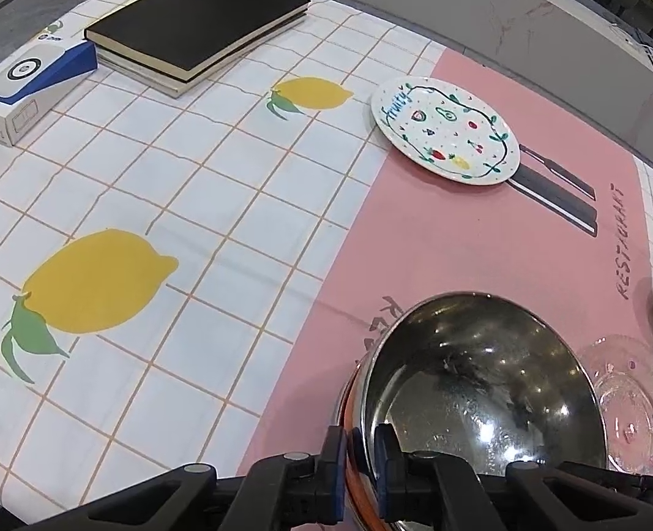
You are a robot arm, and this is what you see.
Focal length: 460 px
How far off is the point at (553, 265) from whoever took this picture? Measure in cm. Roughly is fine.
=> Around 35 cm.
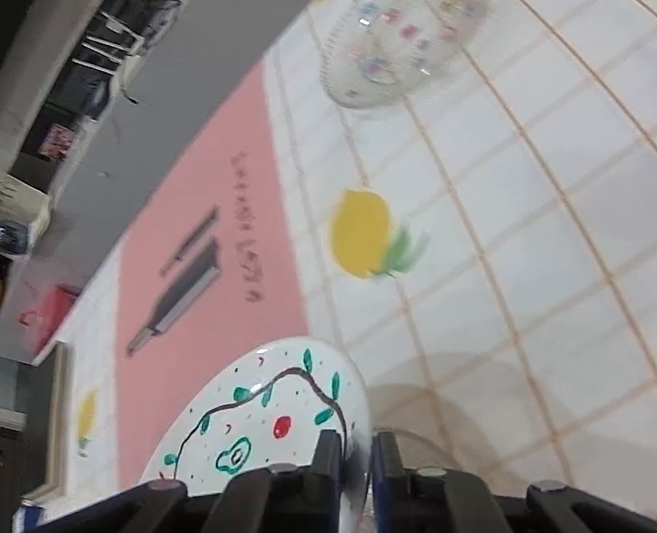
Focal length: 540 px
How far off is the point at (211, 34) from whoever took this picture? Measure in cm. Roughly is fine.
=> Around 140 cm.
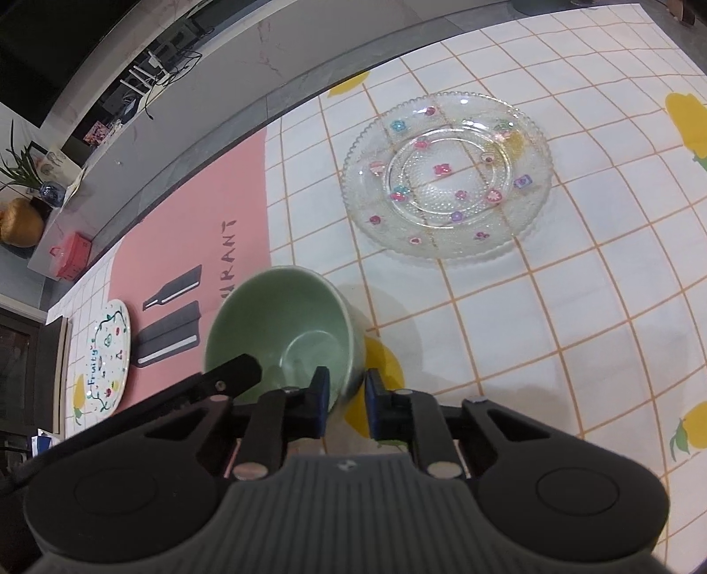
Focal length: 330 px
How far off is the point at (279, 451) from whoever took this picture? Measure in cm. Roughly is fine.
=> Around 6 cm.
